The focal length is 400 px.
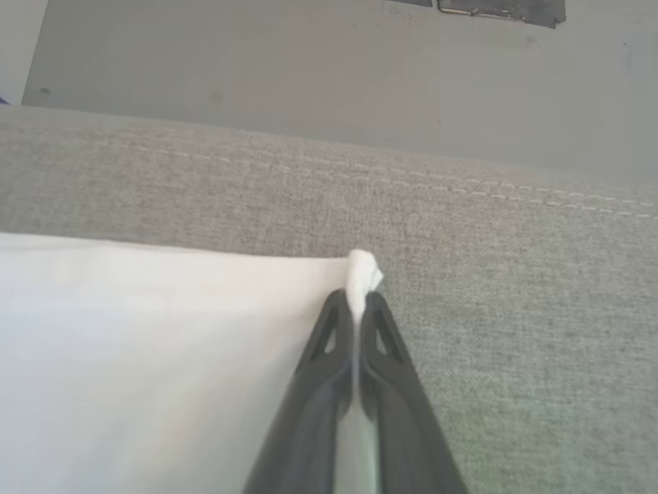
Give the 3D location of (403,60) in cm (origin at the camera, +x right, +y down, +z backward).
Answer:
(9.5, -23.3, -50.8)

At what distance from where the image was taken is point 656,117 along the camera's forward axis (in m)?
0.515

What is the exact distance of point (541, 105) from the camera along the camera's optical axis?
50.8cm

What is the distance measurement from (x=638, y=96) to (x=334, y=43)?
408 mm

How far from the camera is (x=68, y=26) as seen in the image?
0.504m

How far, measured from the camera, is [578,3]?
533mm

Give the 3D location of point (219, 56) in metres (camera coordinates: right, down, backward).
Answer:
(-0.134, -0.235, -0.505)

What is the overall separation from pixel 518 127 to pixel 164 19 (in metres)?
0.465

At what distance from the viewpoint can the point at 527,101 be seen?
507mm

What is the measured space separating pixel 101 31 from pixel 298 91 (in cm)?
25.7

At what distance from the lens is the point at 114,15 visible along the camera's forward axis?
51.1cm

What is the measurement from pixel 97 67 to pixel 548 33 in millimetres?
571

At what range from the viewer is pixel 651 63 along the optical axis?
0.525 meters

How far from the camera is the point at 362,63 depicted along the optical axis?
1.657 ft

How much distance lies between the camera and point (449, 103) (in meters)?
0.502

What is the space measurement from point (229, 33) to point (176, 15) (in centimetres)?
7.2

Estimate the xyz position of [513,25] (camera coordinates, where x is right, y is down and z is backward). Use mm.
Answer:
(243, -290, -523)

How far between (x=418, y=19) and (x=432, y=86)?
92 millimetres
